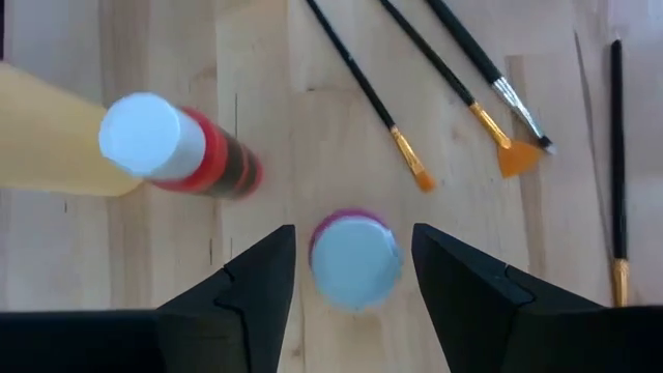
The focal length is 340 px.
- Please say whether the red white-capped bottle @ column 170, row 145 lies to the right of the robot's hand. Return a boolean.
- False
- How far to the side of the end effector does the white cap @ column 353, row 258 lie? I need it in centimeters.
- Left: 0.3 cm.
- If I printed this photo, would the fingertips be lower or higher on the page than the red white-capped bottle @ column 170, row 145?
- Lower.
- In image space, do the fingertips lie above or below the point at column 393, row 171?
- Below.
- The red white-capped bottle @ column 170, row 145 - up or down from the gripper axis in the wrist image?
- Up.
